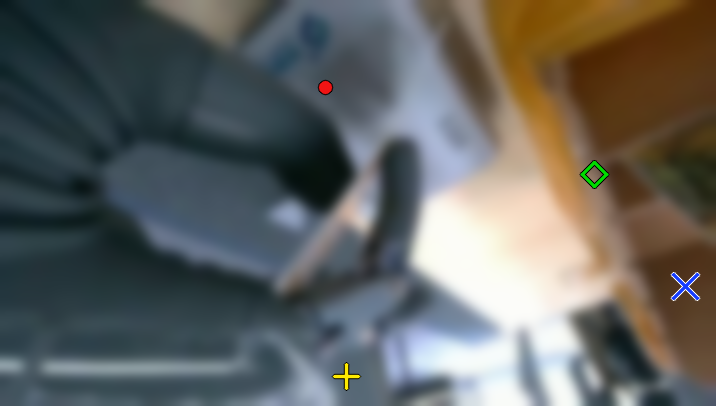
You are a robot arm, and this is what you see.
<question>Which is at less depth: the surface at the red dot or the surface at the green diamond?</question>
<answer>the surface at the green diamond</answer>
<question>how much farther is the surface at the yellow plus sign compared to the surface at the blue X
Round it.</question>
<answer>about 0.85 meters</answer>
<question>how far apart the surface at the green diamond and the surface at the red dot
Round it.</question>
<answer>about 0.10 meters</answer>
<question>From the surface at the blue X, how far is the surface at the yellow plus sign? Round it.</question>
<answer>about 0.98 meters</answer>
